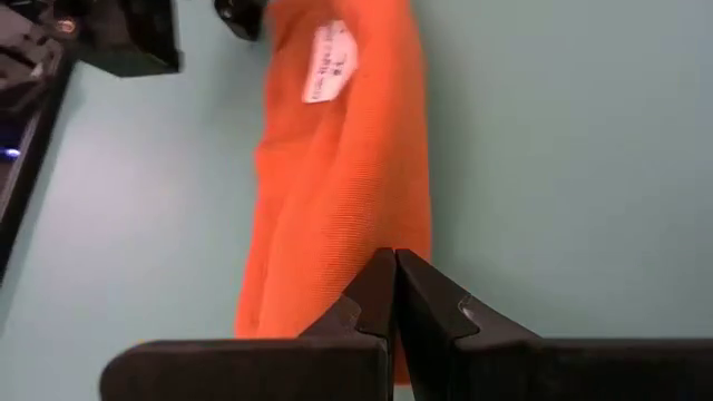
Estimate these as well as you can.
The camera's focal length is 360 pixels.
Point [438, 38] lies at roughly 18 centimetres from the camera.
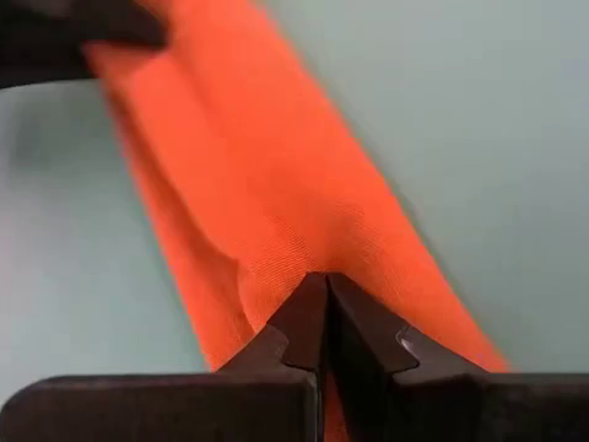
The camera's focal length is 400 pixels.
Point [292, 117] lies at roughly 12 centimetres from the camera.
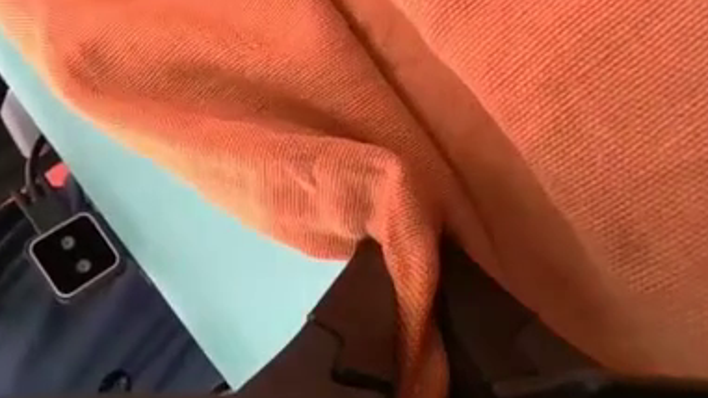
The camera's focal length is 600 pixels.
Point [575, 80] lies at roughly 9 centimetres from the camera.
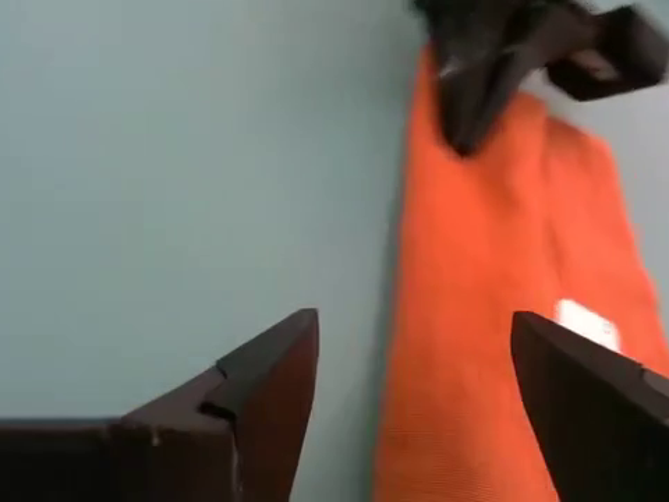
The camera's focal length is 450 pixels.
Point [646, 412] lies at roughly 6 centimetres from the camera.
